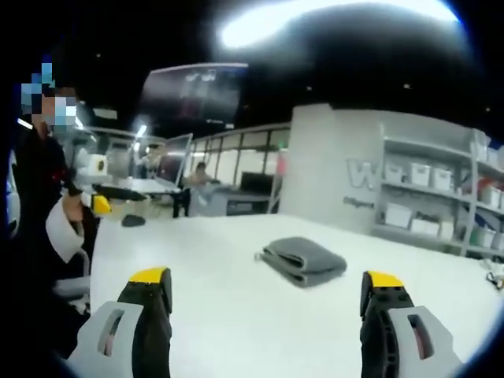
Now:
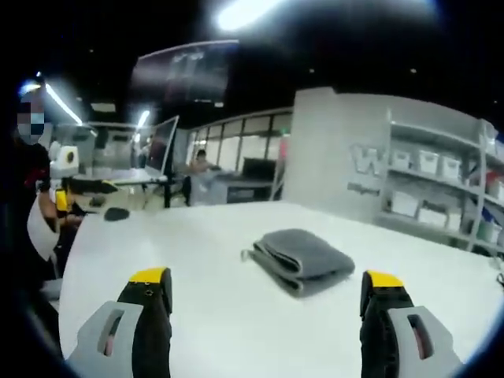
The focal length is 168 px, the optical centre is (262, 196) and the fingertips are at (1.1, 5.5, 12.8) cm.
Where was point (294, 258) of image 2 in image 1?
[299, 256]
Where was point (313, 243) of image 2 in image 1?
[313, 248]
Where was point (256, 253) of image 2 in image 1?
[266, 256]
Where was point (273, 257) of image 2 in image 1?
[281, 257]
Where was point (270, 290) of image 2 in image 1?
[278, 285]
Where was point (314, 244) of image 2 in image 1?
[315, 248]
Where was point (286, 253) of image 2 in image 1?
[292, 253]
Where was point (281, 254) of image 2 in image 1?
[288, 255]
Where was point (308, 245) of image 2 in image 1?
[309, 248]
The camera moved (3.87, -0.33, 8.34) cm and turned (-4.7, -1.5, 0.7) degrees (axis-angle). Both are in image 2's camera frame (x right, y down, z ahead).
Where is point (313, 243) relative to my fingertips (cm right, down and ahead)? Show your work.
Same point in image 1: (313, 248)
Lens distortion: too large to triangulate
Depth by eye ≈ 35.6 cm
Right of the camera ≈ 11.3 cm
Down from the camera ≈ 10.7 cm
From the fingertips = (right, down, depth) − fingertips = (11.3, 10.7, 35.6) − (1.1, 5.5, 12.8) = (10.2, 5.2, 22.8) cm
Is that point where the fingertips would close? no
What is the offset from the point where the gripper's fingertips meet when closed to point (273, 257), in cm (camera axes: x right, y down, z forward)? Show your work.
Same point in image 1: (281, 257)
Lens distortion: too large to triangulate
Depth by eye ≈ 32.0 cm
Right of the camera ≈ 2.2 cm
Down from the camera ≈ 12.2 cm
From the fingertips = (right, down, depth) − fingertips = (2.2, 12.2, 32.0) − (1.1, 5.5, 12.8) = (1.1, 6.7, 19.2) cm
Is that point where the fingertips would close? no
